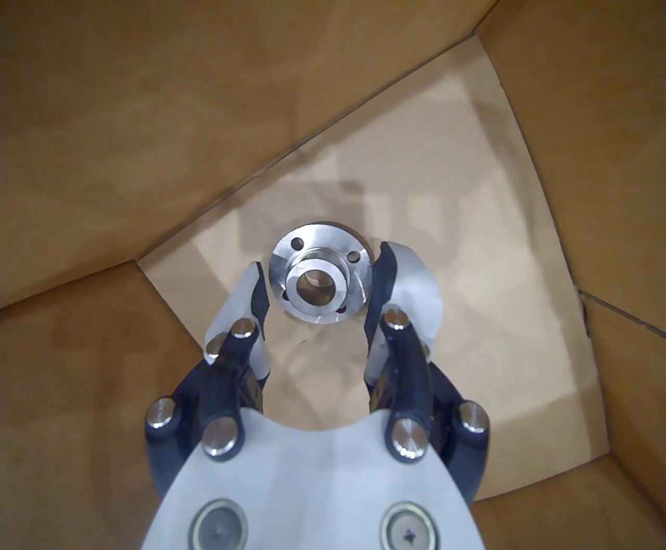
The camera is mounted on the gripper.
Along the camera's viewing axis, the spot at [195, 384] is 75 millimeters out.
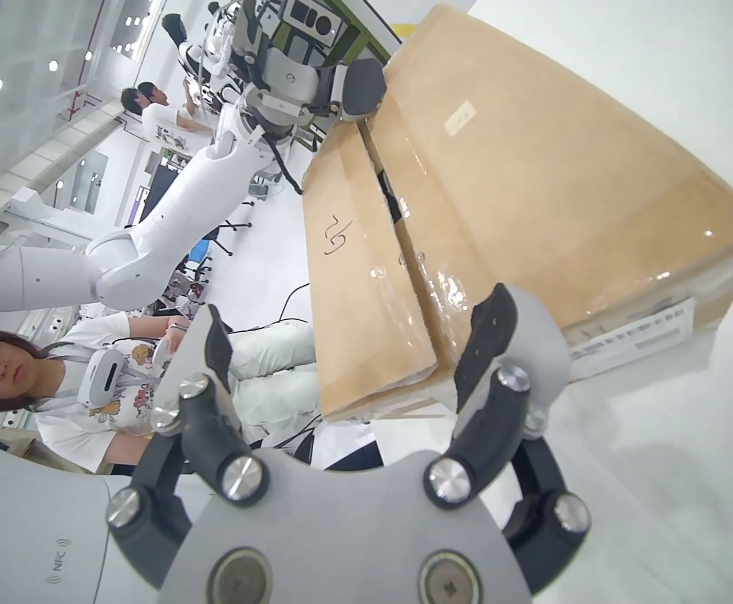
Along the camera's viewing axis, the spot at [635, 166] is 98 millimeters out.
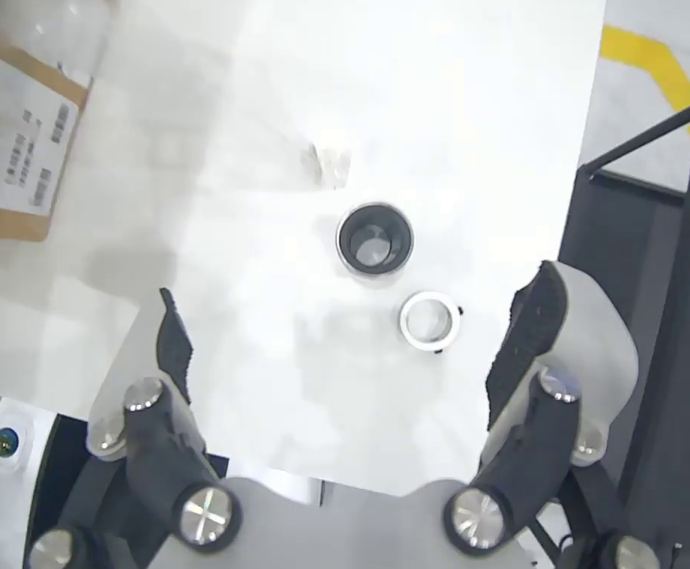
Along the camera's viewing axis, the spot at [437, 471] is 310 millimeters out.
